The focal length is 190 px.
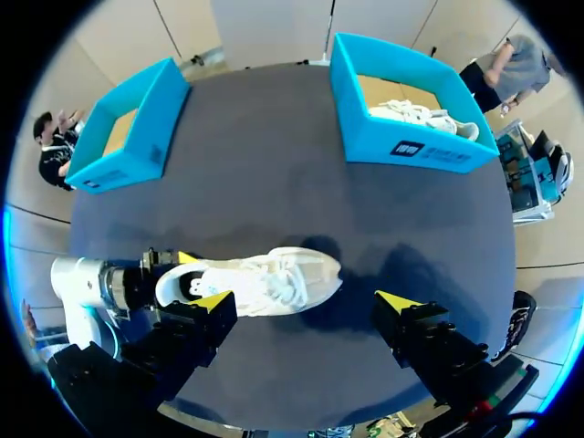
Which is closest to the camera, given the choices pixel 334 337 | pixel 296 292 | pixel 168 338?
pixel 168 338

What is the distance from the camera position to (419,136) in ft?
0.82

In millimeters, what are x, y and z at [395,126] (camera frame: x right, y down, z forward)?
(134, -144, 234)

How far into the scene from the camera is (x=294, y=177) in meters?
0.35

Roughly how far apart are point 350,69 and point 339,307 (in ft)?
1.38

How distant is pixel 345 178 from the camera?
1.171ft

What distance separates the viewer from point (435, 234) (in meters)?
0.35

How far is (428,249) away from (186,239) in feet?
1.62

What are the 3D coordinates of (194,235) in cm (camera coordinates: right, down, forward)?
(-21.2, 2.2, 32.7)

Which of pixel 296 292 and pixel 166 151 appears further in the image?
pixel 166 151

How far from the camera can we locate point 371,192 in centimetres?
35.6

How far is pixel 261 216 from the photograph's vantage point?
0.34 metres

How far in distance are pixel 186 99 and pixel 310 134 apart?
1.248 feet

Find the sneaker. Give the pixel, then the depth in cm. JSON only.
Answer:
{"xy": [265, 278], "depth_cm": 23.0}

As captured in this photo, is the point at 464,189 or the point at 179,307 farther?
the point at 464,189

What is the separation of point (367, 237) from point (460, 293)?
0.30 metres

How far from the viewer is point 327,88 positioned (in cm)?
39.3

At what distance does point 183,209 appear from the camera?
333 millimetres
